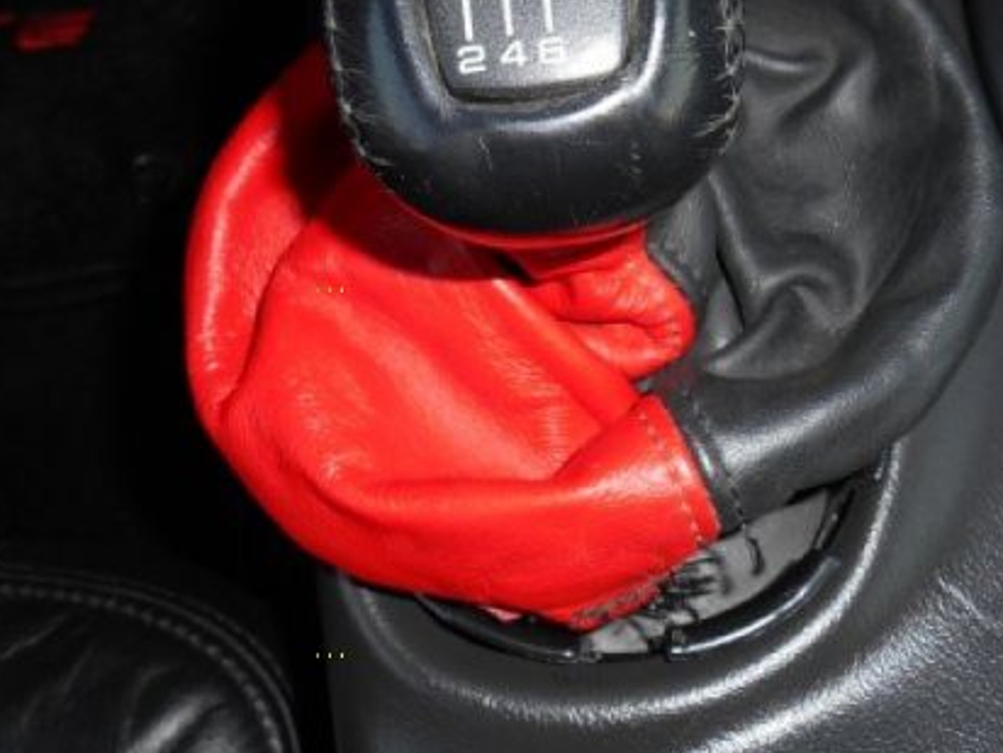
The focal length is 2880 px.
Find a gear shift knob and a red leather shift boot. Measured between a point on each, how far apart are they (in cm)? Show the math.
Gear shift knob: pixel (534, 20), depth ≈ 38.1 cm
Red leather shift boot: pixel (436, 381), depth ≈ 45.4 cm
Difference in the image plane ≈ 5.8 cm
Depth difference = 45.4 − 38.1 = 7.3 cm
Straight-line distance = √(difference in the image plane² + depth difference²) = √(5.8² + 7.3²) = 9.3 cm
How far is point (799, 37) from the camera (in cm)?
50.4
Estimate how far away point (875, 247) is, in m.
0.488
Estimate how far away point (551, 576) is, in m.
0.445
